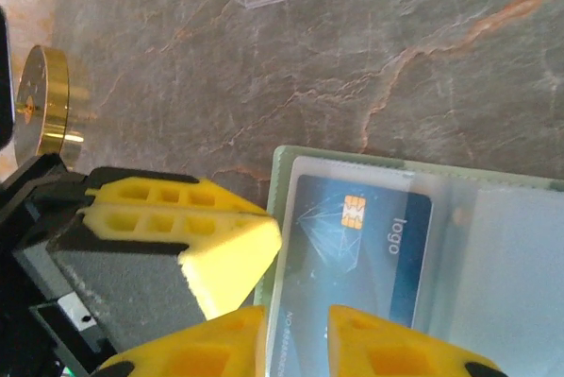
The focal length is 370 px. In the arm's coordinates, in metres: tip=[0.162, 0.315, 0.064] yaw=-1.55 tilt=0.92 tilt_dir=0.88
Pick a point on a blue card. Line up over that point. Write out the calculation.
Blue card: at (356, 234)
Going straight down, the gripper lands at: (384, 298)
Error right in the picture ≈ -0.011 m
Error up in the picture ≈ 0.020 m
Picture right, in the arm's axes = (cos(yaw), sin(yaw)) = (cos(-1.55), sin(-1.55)) = (0.021, -1.000)
Picture up, in the arm's axes = (-sin(yaw), cos(yaw)) = (1.000, 0.021)
Move = error right × picture right + error up × picture up = -0.011 × (0.021, -1.000) + 0.020 × (1.000, 0.021) = (0.020, 0.011) m
Target = tip + move = (0.162, 0.315) + (0.020, 0.011) = (0.182, 0.326) m
Distance to move = √(0.020² + 0.011²) = 0.023 m
Lined up before moving (within 0.02 m)? 0.023 ≥ 0.02, so no
